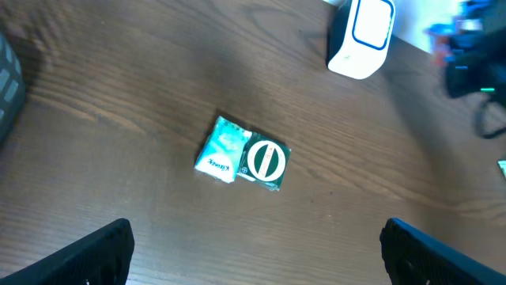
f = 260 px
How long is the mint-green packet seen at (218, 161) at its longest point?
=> about 2.9 inches
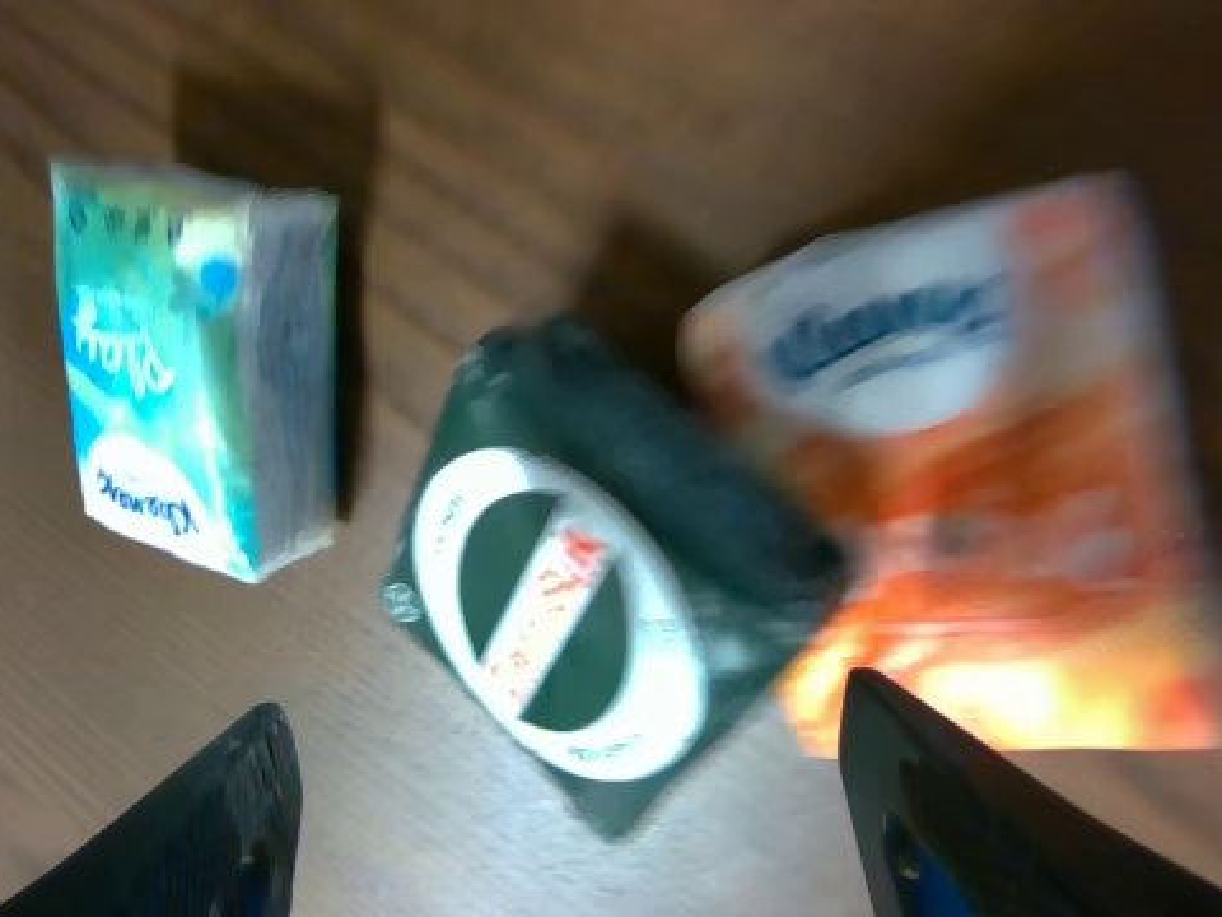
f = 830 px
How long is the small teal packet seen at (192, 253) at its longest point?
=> about 2.9 inches
